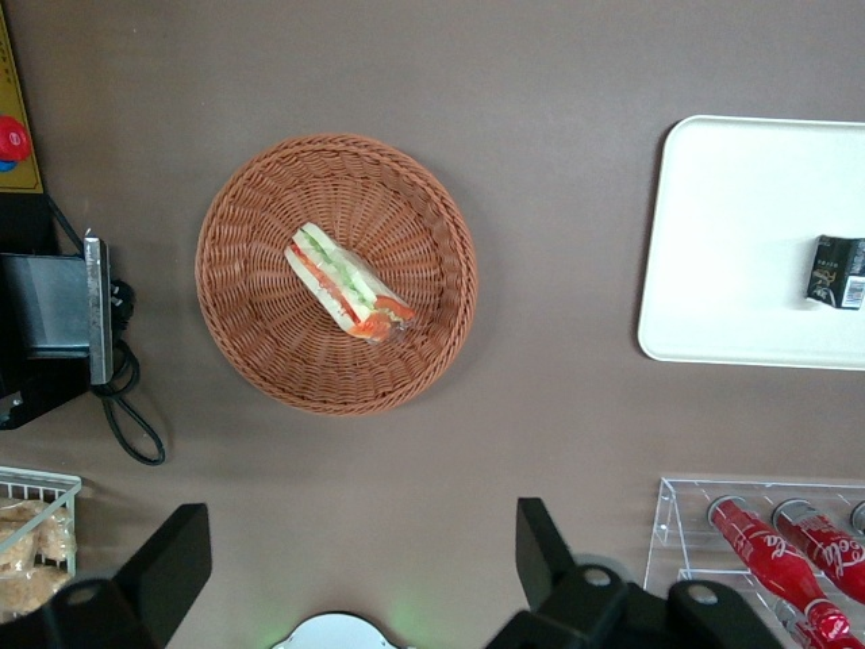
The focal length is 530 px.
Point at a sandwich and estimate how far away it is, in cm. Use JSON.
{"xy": [361, 304], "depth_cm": 48.4}
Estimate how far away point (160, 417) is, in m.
0.644
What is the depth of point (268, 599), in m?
0.707
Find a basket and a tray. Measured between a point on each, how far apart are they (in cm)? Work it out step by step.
Basket: pixel (361, 189), depth ≈ 56.3 cm
Tray: pixel (752, 189), depth ≈ 56.0 cm
Difference in the image plane ≈ 42.0 cm
Depth difference = 56.3 − 56.0 = 0.3 cm
Distance = √(difference in the image plane² + depth difference²) = √(42.0² + 0.3²) = 42.0 cm
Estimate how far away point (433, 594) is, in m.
0.699
